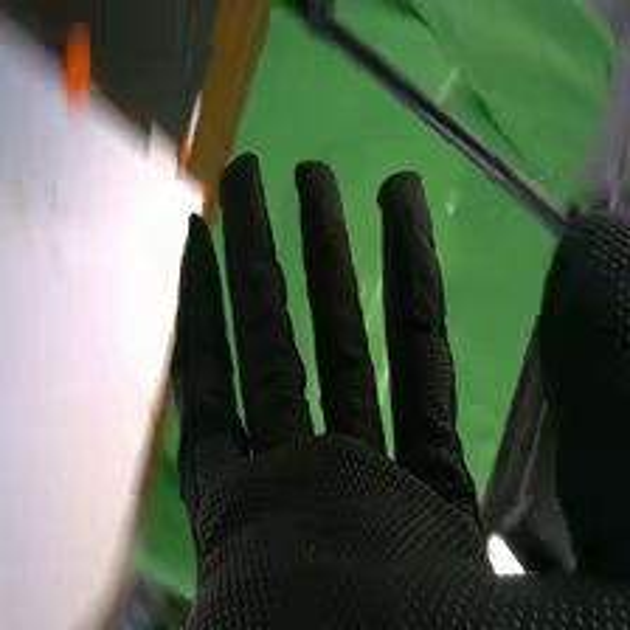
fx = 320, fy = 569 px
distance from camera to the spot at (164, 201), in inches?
about 11.3 inches
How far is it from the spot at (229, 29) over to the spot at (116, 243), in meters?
about 0.169 meters
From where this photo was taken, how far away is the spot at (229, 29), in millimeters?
about 322 millimeters
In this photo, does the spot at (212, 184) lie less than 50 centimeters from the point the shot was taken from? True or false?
true
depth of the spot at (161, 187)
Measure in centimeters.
about 27.8 centimeters
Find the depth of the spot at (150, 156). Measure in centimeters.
about 24.8 centimeters
